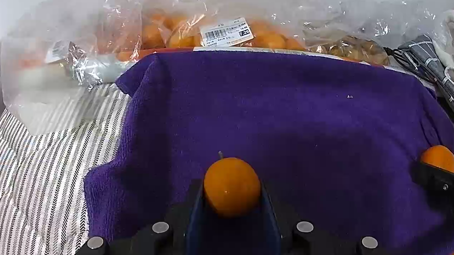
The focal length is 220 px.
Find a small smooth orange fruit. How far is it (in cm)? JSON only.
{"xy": [231, 182], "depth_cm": 10.5}
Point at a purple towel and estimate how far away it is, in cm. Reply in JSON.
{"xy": [306, 114], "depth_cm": 18.8}
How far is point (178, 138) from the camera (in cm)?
16.0
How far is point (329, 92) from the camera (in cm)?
21.0
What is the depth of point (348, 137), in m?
0.174
